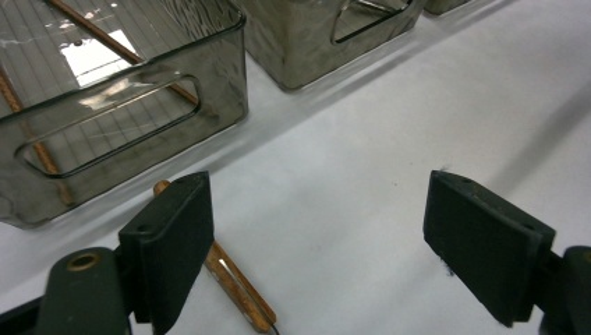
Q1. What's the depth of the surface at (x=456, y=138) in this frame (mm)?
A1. 222

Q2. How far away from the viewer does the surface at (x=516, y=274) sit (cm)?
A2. 7

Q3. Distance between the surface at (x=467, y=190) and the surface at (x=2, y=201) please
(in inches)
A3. 8

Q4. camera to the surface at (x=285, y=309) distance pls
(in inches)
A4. 6

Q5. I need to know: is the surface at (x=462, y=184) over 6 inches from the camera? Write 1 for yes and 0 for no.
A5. 0

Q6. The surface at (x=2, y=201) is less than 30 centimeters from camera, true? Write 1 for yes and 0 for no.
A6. 1

